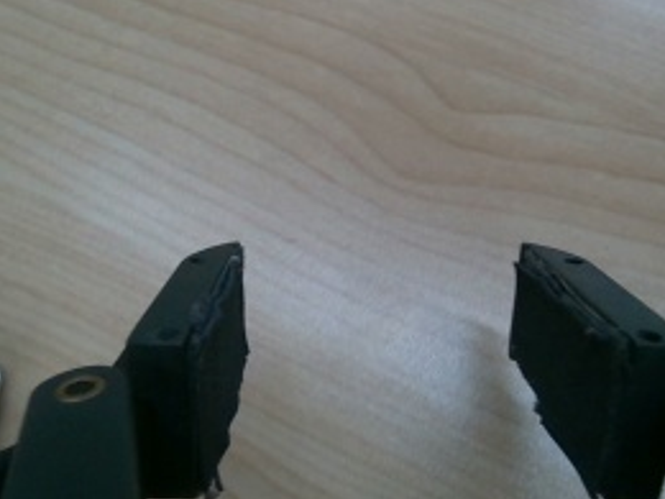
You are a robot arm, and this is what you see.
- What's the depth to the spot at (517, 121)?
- 15cm
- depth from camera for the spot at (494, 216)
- 14cm
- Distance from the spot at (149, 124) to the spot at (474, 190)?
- 9cm
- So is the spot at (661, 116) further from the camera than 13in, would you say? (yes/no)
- No
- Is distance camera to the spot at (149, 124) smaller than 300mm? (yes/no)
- Yes
